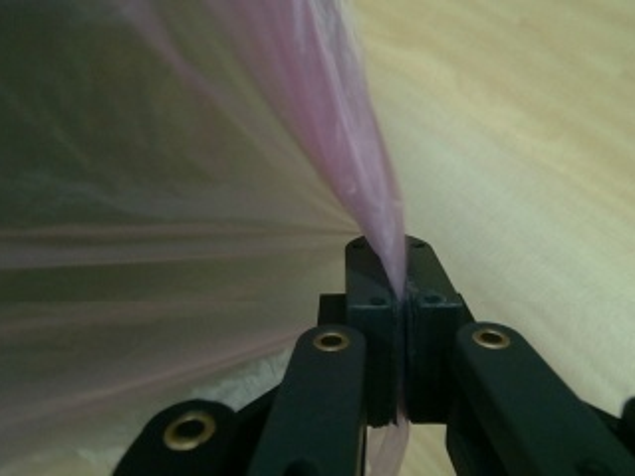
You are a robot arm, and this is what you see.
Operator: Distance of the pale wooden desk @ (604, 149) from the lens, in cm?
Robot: 21.4 centimeters
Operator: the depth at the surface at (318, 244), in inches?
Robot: 9.2 inches
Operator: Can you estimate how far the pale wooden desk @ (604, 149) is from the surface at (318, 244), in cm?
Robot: 15.9 centimeters
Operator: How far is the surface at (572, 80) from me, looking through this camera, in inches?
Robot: 9.5 inches
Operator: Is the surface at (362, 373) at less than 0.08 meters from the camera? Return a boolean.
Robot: true
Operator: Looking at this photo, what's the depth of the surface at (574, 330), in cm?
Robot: 17.8 centimeters
